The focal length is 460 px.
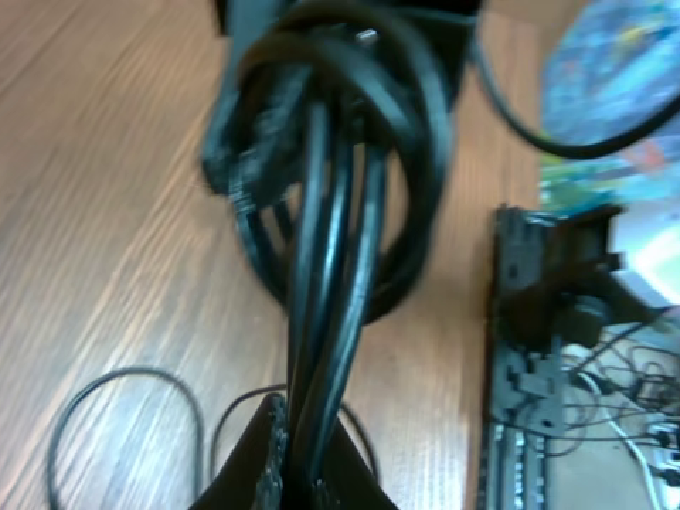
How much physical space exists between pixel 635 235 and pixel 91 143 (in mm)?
495

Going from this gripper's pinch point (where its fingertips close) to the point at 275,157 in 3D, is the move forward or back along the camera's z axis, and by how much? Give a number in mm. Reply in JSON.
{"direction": "forward", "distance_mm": 26}

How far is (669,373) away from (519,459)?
4.469 feet

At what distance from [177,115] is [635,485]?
1447mm

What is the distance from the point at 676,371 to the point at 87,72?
172.2cm

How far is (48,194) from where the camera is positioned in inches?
16.94

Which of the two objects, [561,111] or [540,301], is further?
[561,111]

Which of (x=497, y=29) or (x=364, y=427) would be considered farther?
(x=497, y=29)

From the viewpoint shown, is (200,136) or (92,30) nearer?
(200,136)

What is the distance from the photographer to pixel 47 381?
356 millimetres

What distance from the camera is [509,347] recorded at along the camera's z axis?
444 mm

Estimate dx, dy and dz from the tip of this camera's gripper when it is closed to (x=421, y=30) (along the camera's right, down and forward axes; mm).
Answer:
(36, -111, 65)

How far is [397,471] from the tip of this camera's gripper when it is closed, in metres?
0.340

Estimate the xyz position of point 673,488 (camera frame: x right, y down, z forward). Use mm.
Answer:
(886, 622, 1293)

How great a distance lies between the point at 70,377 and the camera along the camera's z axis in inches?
14.26

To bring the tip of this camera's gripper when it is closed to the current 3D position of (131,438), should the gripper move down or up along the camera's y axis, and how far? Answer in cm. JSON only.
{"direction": "down", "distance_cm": 11.3}

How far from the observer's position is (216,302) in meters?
0.423

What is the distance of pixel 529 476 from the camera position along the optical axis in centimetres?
40.1

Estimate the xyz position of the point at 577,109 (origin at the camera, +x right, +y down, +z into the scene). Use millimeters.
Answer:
(439, -270, 889)

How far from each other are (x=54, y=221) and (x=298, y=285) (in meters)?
0.428

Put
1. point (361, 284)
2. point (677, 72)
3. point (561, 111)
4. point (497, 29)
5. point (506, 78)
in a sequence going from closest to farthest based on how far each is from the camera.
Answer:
1. point (361, 284)
2. point (506, 78)
3. point (497, 29)
4. point (677, 72)
5. point (561, 111)

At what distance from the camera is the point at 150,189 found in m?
0.460

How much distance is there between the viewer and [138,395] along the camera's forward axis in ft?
1.212

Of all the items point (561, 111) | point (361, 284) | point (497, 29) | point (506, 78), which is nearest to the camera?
point (361, 284)

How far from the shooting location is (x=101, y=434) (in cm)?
35.0

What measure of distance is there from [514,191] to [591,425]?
1.041 metres

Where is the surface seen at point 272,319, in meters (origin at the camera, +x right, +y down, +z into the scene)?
(-0.064, 0.060, 0.428)
